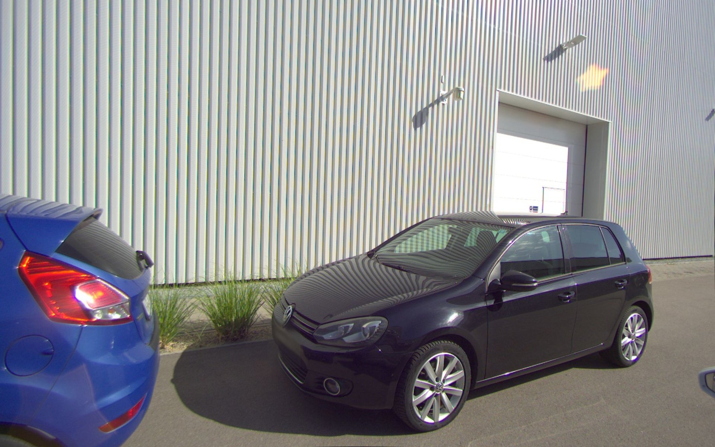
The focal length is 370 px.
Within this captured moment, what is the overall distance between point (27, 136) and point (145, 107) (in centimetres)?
147

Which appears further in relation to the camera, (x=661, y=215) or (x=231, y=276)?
(x=661, y=215)

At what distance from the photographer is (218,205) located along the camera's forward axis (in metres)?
6.07

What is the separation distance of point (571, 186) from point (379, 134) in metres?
7.86

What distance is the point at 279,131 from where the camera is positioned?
6534 millimetres

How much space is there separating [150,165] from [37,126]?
139cm

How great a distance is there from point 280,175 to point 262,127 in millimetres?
848

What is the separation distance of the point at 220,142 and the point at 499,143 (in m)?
7.55

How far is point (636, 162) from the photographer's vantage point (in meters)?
12.6

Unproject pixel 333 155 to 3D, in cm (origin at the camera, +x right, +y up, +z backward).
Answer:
(-52, 129, -703)

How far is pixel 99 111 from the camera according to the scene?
17.2ft

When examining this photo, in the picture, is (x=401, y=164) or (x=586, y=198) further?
(x=586, y=198)

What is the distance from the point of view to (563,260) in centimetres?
332

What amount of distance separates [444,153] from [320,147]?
3069mm

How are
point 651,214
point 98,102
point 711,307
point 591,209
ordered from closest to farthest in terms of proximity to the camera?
point 98,102, point 711,307, point 591,209, point 651,214

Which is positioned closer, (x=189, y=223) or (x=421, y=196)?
(x=189, y=223)

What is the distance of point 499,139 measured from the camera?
10.2m

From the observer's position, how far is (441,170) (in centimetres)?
842

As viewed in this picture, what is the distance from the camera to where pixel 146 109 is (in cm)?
549

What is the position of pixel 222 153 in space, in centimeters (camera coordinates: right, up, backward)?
(-229, 116, -610)

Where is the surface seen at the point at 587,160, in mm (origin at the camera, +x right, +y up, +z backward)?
(7444, 2059, -12001)

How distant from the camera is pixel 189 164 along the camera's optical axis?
230 inches

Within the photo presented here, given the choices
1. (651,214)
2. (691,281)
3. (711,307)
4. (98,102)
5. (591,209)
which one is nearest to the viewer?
(98,102)
